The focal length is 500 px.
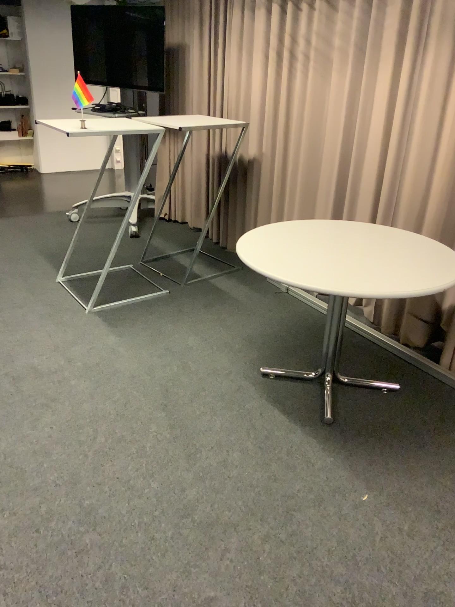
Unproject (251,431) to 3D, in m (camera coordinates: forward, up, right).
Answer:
(2.22, -0.59, 0.11)

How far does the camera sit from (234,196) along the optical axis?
4160mm

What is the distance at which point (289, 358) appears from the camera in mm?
2779

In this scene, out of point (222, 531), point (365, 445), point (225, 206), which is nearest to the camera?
point (222, 531)

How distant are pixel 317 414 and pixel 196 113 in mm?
3066

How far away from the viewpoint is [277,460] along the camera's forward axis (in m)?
2.05

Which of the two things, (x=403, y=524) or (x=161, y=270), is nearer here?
(x=403, y=524)

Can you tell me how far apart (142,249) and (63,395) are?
6.82 ft

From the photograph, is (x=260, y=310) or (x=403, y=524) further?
(x=260, y=310)

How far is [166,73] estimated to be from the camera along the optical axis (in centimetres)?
431

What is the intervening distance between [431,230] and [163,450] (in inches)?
70.5

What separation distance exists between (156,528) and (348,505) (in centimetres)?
70

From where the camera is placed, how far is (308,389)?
2537 mm

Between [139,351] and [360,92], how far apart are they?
1918 mm

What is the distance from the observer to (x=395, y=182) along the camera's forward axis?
110 inches

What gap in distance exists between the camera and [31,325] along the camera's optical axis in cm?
303

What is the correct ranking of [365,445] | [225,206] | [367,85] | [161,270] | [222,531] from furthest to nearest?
[225,206]
[161,270]
[367,85]
[365,445]
[222,531]

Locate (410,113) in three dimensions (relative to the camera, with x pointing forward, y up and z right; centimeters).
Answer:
(262, 95, 96)

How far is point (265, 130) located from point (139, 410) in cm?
228

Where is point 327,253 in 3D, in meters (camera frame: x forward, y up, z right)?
(2.21, 0.19, 0.44)

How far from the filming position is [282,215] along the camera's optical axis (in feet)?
12.0

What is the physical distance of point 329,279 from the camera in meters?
1.94

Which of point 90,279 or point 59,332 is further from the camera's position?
point 90,279
